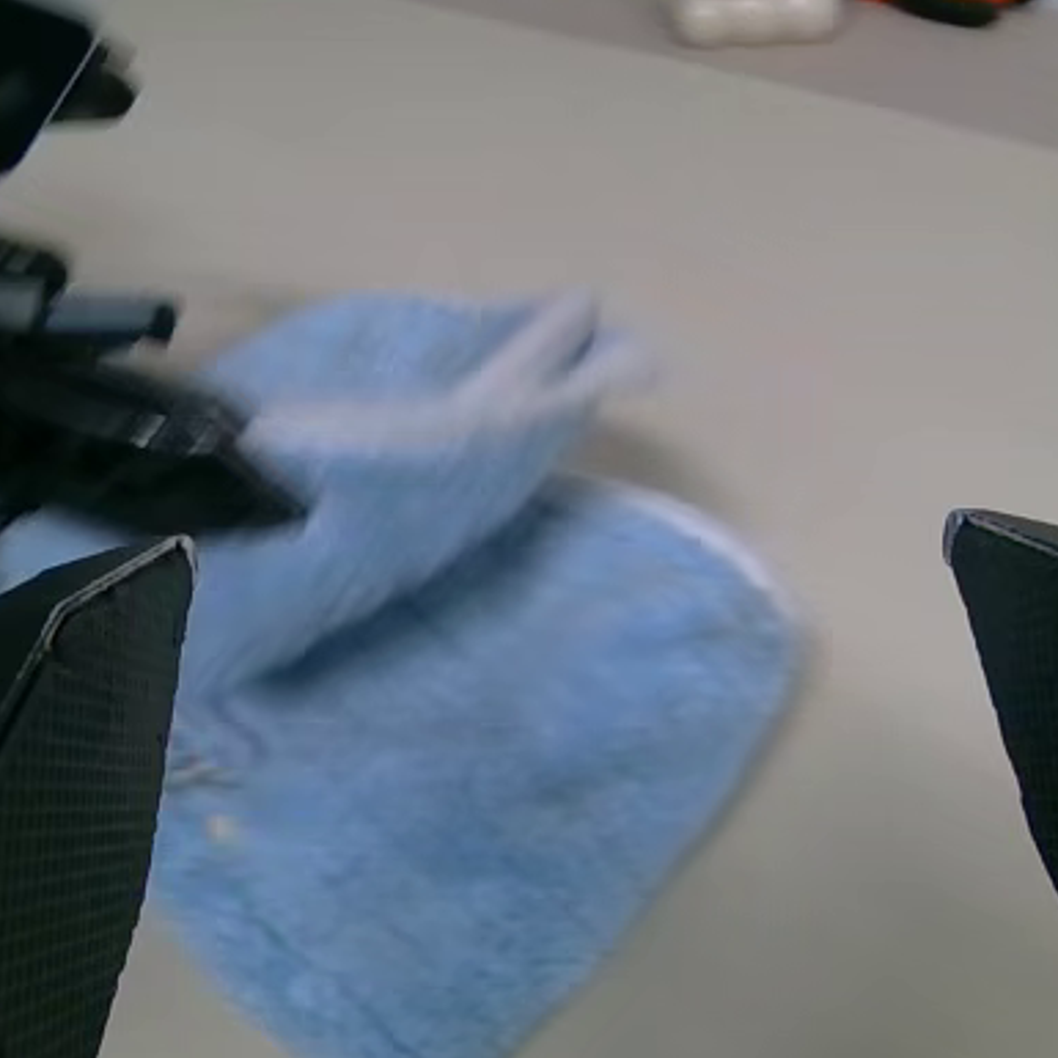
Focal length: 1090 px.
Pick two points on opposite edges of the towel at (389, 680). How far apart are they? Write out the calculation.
True span ≈ 14.0 cm
Opposite edges: (162, 908), (590, 481)
Apparent span = √((590 − 162)² + (908 − 481)²) = 605 px
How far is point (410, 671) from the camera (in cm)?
23.2
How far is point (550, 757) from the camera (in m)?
0.214
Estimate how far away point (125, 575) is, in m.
0.086
